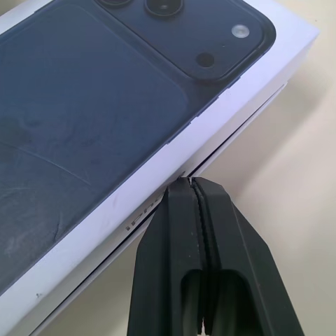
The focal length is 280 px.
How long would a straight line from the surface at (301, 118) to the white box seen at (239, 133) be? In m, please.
Looks like 0.035 m.
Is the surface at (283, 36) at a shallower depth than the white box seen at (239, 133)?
yes
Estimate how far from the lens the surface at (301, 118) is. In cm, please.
It's about 13.5 cm away.
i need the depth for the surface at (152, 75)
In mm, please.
99 mm from the camera.
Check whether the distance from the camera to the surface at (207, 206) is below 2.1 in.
no
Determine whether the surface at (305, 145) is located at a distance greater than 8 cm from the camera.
yes
